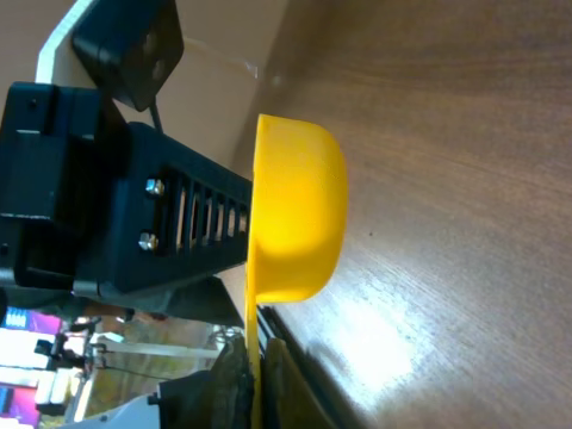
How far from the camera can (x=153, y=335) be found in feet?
7.592

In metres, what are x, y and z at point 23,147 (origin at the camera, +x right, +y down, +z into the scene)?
(-0.080, -0.020, 0.112)

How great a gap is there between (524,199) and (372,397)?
20.7cm

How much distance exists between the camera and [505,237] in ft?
0.924

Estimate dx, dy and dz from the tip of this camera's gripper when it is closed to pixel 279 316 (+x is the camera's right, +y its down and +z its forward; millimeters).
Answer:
(-3, 101, 420)

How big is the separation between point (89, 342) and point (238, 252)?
2072 millimetres

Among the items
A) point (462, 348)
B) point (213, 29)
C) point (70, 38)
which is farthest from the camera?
point (213, 29)

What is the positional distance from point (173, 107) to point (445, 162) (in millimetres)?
568

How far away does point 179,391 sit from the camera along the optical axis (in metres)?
0.307

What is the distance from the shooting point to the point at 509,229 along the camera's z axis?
0.281m

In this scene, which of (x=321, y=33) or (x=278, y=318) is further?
(x=321, y=33)

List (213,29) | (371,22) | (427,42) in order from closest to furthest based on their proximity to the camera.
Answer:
1. (427,42)
2. (371,22)
3. (213,29)

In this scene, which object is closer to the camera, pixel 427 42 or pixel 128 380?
pixel 427 42

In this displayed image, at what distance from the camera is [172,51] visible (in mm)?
183

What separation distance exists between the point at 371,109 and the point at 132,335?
2159mm

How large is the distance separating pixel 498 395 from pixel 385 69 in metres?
0.338

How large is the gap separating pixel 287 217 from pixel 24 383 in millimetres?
2871

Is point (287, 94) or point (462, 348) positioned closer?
point (462, 348)

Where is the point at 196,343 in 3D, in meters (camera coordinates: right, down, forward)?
(-0.577, 0.827, 2.438)

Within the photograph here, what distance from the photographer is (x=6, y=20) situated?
592 mm

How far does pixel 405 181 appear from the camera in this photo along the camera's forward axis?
0.376 meters

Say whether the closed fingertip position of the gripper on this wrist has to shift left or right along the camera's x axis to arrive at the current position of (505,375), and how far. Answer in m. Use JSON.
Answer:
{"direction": "right", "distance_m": 0.149}

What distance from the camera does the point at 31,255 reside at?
0.367ft

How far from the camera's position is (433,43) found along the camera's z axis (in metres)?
0.389

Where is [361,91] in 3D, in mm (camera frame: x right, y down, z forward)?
(91, -149, 474)

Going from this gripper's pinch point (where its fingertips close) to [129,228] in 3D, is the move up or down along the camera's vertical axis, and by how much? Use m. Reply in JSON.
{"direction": "up", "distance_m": 0.030}

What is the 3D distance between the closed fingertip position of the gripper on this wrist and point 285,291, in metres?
0.019
